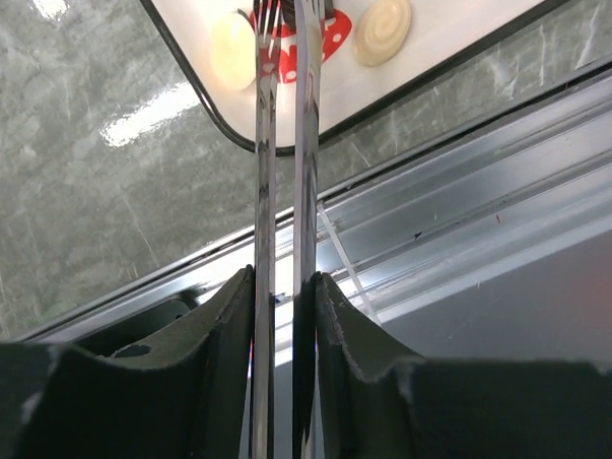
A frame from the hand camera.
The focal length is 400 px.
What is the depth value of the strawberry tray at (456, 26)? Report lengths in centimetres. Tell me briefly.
Looks like 22.0 centimetres.
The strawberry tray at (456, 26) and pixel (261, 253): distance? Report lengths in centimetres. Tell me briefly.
17.2 centimetres
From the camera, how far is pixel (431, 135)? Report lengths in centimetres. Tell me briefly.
Around 23.9 centimetres.
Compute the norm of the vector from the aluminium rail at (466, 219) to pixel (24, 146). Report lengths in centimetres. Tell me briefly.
Close to 28.5 centimetres.
